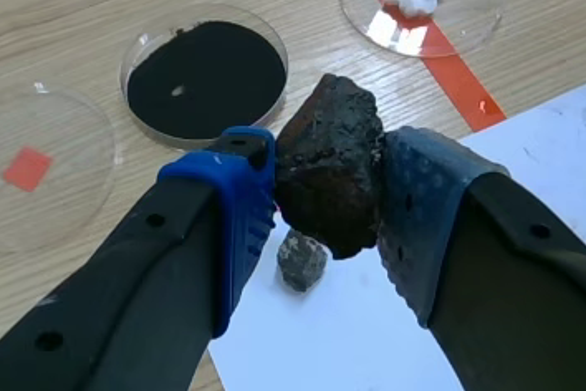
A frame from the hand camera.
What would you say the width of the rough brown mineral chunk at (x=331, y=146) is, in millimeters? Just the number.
21
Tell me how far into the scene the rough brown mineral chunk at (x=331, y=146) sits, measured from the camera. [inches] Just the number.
4.9
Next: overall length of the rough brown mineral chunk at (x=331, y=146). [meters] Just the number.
0.034
